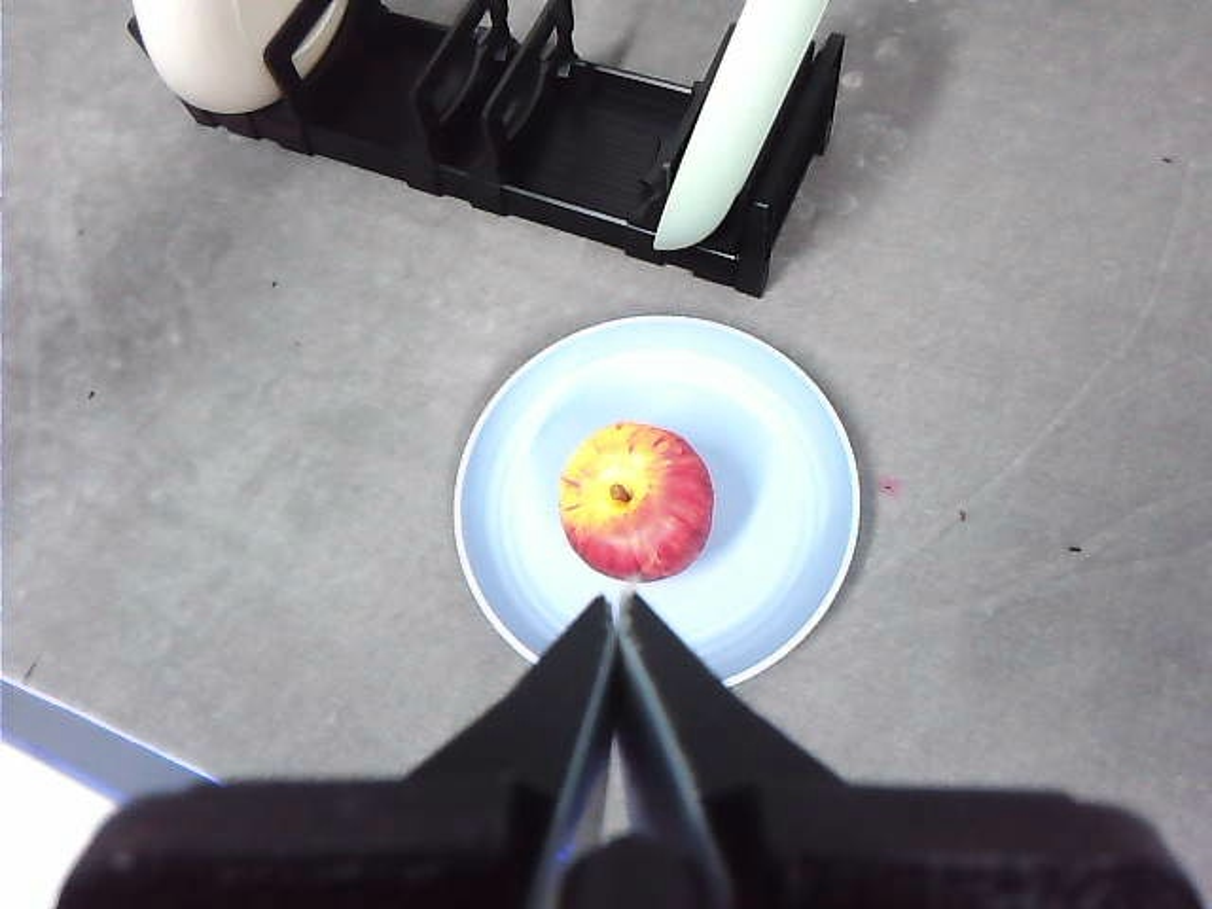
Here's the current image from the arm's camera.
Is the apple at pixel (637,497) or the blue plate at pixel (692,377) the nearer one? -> the apple
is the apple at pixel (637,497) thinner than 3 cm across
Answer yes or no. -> no
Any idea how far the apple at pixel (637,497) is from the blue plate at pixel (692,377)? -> about 11.2 cm
